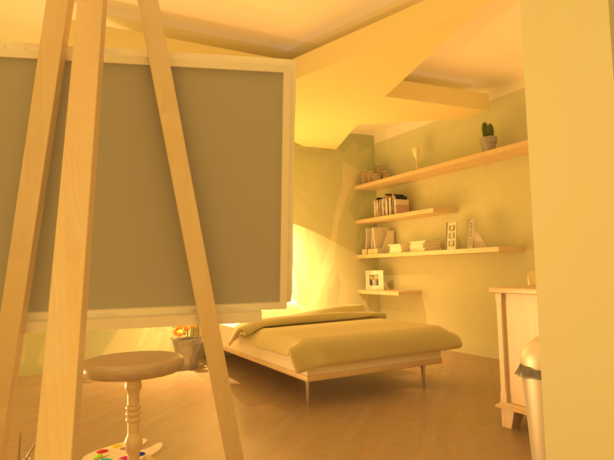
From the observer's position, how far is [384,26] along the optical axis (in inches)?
123

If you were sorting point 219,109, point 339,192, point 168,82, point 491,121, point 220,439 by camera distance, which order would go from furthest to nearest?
point 339,192
point 491,121
point 220,439
point 219,109
point 168,82

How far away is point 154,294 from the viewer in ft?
4.91

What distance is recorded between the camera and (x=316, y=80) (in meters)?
3.72

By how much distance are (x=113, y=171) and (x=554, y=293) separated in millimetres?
1532

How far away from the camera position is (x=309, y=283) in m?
5.81

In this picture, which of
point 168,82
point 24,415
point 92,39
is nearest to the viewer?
point 92,39

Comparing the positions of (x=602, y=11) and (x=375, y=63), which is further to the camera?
(x=375, y=63)

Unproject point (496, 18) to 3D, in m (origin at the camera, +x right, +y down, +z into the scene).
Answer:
(1.21, -1.35, 3.39)

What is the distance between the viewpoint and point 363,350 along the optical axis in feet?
10.8

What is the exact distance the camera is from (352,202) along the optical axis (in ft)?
20.2

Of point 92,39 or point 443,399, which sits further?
point 443,399

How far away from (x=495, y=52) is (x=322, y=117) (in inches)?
58.1

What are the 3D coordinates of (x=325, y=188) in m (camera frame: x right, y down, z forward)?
(0.21, -0.47, 6.00)

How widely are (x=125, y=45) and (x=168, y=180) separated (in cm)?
210

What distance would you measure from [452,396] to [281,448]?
4.51 feet

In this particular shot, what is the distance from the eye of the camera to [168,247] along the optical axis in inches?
58.5

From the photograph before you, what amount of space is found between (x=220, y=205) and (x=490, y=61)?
3330mm

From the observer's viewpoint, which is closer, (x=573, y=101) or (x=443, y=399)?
(x=573, y=101)

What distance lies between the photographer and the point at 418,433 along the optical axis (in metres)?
2.68

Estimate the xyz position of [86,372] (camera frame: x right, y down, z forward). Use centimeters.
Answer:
(-72, 46, 174)

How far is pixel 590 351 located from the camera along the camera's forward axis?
1.78m

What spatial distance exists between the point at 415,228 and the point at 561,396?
12.7 ft
